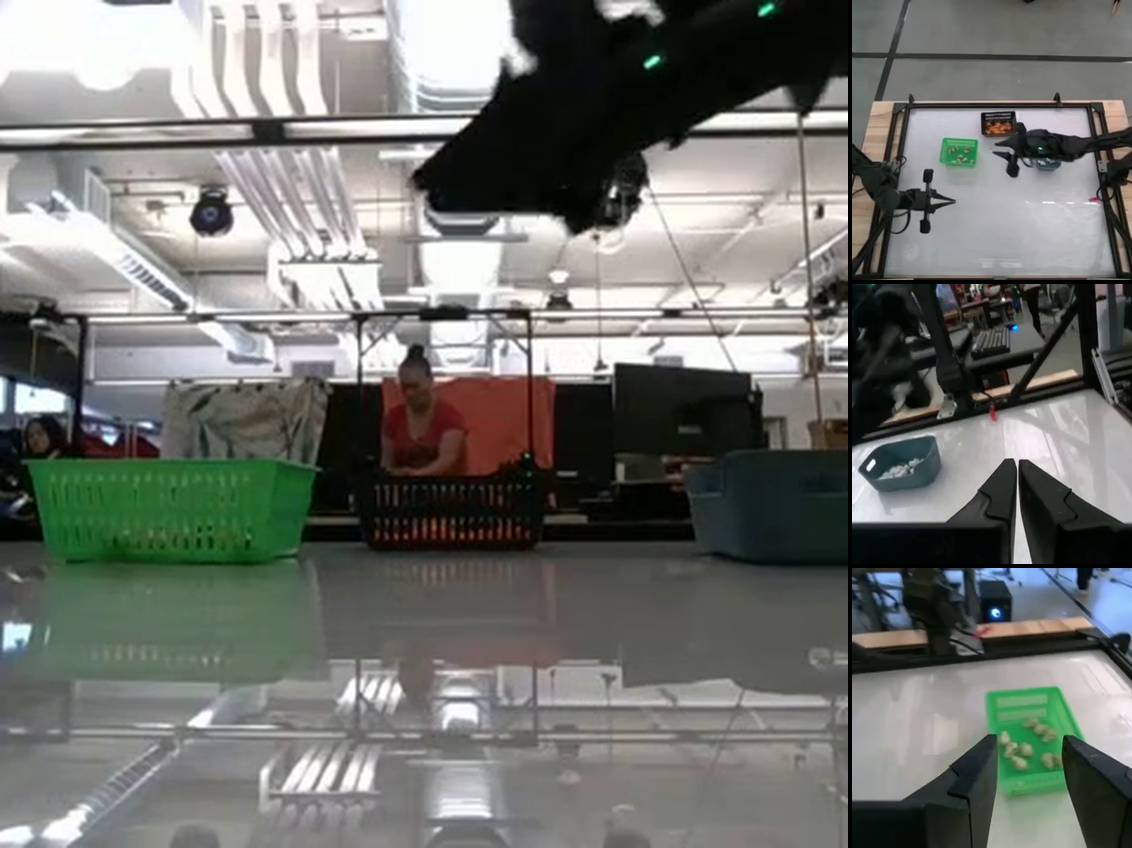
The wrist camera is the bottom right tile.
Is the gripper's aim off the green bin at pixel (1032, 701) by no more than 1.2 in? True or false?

False

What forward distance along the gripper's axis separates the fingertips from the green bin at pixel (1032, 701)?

Approximately 272 mm

